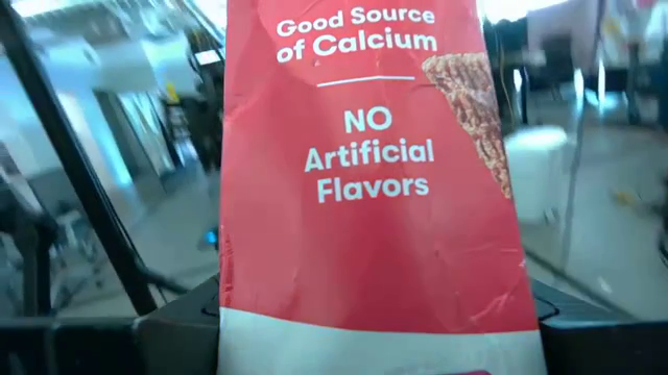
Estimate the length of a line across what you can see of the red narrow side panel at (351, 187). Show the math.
Physical span ≈ 5.6 cm
Opposite edges: (221, 187), (509, 187)
Apparent span = 509 - 221 = 288 px
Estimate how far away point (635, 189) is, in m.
2.542
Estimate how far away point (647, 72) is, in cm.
341.6
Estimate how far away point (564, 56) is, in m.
3.863
